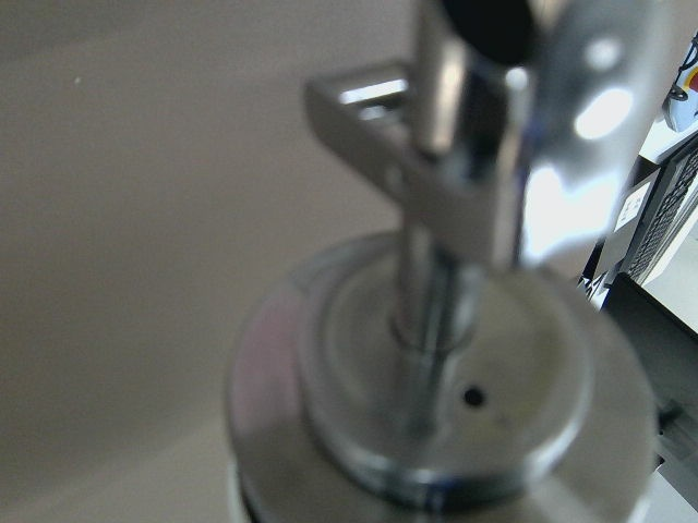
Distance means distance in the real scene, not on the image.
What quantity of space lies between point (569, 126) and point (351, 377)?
0.242 ft

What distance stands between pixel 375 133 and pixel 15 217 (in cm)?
19.6

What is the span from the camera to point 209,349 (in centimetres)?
35.8

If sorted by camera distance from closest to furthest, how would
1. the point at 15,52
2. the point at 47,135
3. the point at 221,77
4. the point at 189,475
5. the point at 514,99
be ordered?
the point at 514,99
the point at 15,52
the point at 47,135
the point at 221,77
the point at 189,475

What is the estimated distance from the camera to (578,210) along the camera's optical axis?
0.089m

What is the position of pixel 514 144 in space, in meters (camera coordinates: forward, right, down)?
(0.076, 0.025, -0.017)

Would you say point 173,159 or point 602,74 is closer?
point 602,74

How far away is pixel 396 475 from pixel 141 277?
22.0 cm

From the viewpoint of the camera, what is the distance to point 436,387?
117 millimetres

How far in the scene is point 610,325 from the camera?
5.50 inches

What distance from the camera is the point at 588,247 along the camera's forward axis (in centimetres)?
65.5

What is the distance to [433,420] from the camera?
113 millimetres

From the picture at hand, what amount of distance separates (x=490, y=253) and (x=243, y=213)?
224 millimetres

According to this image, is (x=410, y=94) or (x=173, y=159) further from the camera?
(x=173, y=159)

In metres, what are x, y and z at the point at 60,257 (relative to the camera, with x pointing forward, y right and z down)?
(0.248, -0.142, -0.001)

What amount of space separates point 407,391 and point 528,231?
5.0cm

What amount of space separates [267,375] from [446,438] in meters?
0.046

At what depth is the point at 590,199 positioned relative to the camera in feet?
0.293

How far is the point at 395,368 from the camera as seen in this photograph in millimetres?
120

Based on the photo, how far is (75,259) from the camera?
25.3 cm

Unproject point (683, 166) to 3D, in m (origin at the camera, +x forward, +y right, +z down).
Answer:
(0.866, 0.573, -0.162)

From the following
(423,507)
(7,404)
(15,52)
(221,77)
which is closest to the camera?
(423,507)
